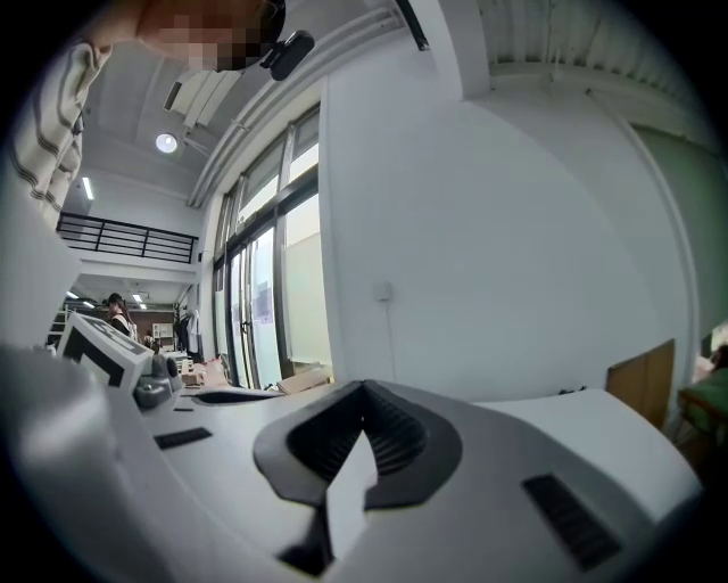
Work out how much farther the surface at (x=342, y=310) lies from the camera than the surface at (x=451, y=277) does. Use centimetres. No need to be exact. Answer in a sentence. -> I'd say 26 cm.
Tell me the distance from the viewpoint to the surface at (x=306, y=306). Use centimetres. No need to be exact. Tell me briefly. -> Maybe 154 cm.
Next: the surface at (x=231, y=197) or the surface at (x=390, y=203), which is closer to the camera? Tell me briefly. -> Going with the surface at (x=390, y=203).
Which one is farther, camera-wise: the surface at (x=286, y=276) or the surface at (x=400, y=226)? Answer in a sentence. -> That would be the surface at (x=286, y=276).
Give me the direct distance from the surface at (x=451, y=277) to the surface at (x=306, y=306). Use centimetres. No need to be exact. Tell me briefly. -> Looks like 126 cm.
